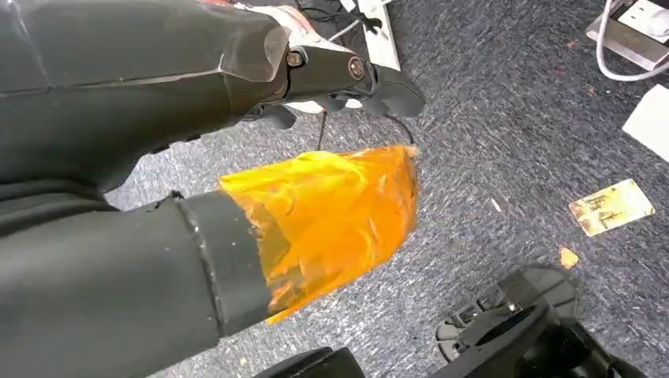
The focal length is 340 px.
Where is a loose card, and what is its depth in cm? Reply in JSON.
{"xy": [611, 207], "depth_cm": 45.7}
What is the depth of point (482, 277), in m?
0.542
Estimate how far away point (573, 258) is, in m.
0.477
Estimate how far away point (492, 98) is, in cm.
55.8
